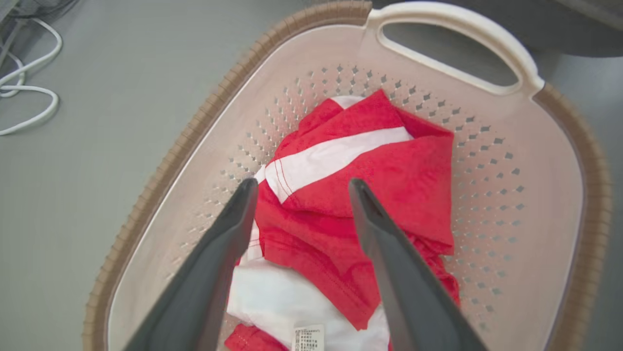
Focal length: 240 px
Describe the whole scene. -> A light-coloured plastic basket with small holes and a tan rim sits on a grey surface, with crumpled red and white cloth inside. Two dark gripper fingers reach in from the bottom of the view. A white cable lies on the grey surface at the upper left.
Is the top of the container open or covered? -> Open
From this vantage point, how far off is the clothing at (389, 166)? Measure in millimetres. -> Approximately 196 millimeters
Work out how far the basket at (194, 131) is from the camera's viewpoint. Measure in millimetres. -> Approximately 156 millimeters
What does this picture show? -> It shows a gripper's two dark fingers above a pale perforated basket holding red and white fabric items.
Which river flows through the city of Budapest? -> The Danube flows through Budapest.
